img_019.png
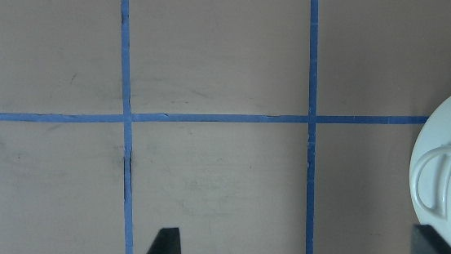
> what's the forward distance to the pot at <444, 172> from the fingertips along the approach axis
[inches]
8.1
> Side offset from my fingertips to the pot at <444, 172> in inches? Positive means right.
6.5
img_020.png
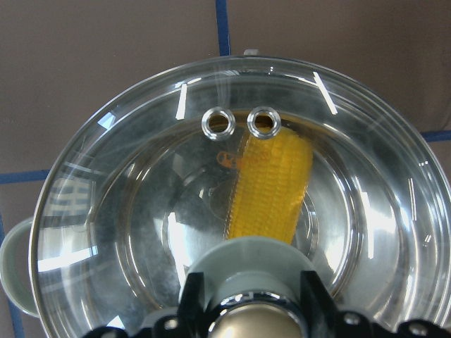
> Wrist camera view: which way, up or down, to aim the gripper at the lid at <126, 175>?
up
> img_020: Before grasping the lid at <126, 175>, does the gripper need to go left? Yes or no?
yes
